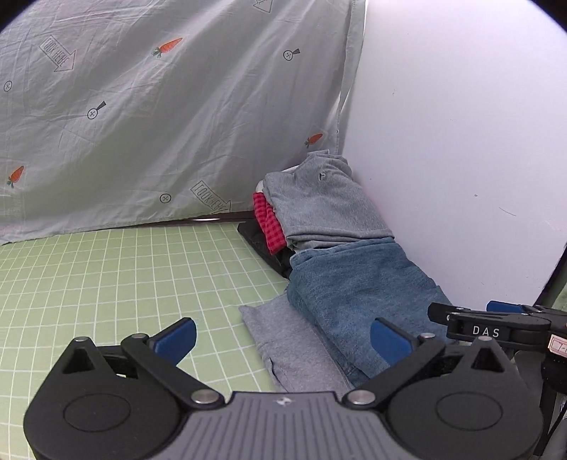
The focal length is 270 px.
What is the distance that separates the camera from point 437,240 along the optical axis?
41.8 cm

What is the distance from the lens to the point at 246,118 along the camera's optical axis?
0.54 metres

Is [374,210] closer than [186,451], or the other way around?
[186,451]

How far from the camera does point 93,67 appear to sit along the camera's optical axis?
34.5 centimetres

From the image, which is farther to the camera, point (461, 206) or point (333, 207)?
point (333, 207)

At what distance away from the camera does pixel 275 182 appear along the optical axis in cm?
54.2

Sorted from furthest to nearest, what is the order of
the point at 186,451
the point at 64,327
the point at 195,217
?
the point at 195,217 > the point at 64,327 > the point at 186,451

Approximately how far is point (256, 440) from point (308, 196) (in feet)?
1.69

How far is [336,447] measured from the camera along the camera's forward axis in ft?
0.14

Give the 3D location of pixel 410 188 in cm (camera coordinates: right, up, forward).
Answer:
(24.8, 13.3, 46.7)

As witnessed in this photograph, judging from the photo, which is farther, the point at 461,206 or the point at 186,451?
the point at 461,206

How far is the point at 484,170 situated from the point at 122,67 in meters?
0.71

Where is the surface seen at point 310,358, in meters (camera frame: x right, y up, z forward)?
(0.032, -0.121, 0.297)

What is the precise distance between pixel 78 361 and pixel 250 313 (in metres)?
0.32

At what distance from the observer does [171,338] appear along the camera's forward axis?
101 millimetres

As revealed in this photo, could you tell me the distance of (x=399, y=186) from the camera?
48.9 centimetres

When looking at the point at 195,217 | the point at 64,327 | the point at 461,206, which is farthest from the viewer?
the point at 195,217

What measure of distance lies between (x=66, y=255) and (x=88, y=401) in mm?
582

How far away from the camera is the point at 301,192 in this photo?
537 mm

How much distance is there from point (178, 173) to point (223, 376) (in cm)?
46.2

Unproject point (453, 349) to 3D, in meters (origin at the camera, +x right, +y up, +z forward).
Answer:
(0.062, -0.034, 0.078)

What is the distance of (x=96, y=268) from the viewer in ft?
1.42

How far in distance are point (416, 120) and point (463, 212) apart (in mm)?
206
